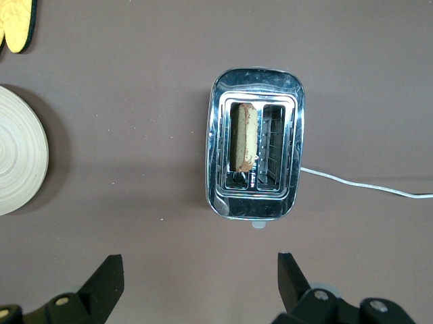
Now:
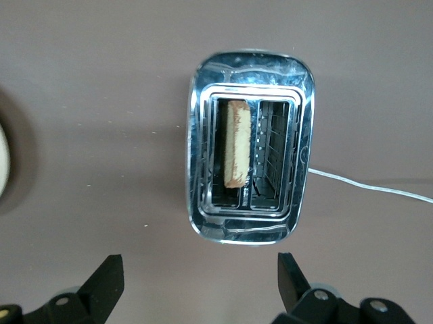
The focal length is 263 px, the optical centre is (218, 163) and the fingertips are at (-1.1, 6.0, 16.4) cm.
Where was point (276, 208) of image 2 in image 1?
[277, 190]
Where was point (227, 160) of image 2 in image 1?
[239, 149]
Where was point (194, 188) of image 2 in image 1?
[212, 173]
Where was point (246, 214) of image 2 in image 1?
[253, 194]
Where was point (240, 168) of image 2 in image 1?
[250, 152]
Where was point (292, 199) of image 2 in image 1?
[290, 181]
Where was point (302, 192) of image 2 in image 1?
[297, 175]
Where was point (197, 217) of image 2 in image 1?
[214, 196]
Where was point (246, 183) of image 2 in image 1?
[254, 168]
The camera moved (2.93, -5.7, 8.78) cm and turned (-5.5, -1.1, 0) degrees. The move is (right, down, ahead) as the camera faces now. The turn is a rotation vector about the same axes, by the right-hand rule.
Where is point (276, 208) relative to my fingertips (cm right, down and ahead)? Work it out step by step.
Same point in image 1: (277, 190)
Lens distortion: small
Corrected for the turn = (277, 190) rotated by (5.5, 1.1, 0) degrees = (282, 165)
Disparity in y = 165 − 208 = -43 px
Pixels from centre = 165 − 163 = 2 px
Depth = (focal length × move down − pixels from centre × move ahead) ÷ disparity = (263 × (-5.7) − 2 × 8.78) ÷ (-43) = (-1499.1 − 17.56) ÷ (-43) = -1516.66 ÷ (-43) = 35.3 cm
Right of the camera ≈ 7.9 cm
Down from the camera ≈ 6.2 cm
From the fingertips = (right, down, depth) − fingertips = (7.9, 6.2, 35.3) − (-1.1, 6.0, 16.4) = (9.0, 0.2, 18.9) cm
Between the fingers? no
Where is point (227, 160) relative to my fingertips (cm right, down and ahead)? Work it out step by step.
Same point in image 1: (239, 149)
Lens distortion: small
Corrected for the turn = (239, 149) rotated by (5.5, 1.1, 0) degrees = (244, 123)
Disparity in y = 123 − 160 = -37 px
Pixels from centre = 123 − 163 = -40 px
Depth = (focal length × move down − pixels from centre × move ahead) ÷ disparity = (263 × (-5.7) − (-40) × 8.78) ÷ (-37) = (-1499.1 − (-351.2)) ÷ (-37) = -1147.9 ÷ (-37) = 31.0 cm
Right of the camera = (x − centre x) × depth ÷ focal length = (227 − 218) × 31.0 ÷ 263 = 1.1 cm
Down from the camera = (y − centre y) × depth ÷ focal length = (160 − 163) × 31.0 ÷ 263 = -0.4 cm
From the fingertips = (right, down, depth) − fingertips = (1.1, -0.4, 31.0) − (-1.1, 6.0, 16.4) = (2.2, -6.4, 14.6) cm
Between the fingers? no
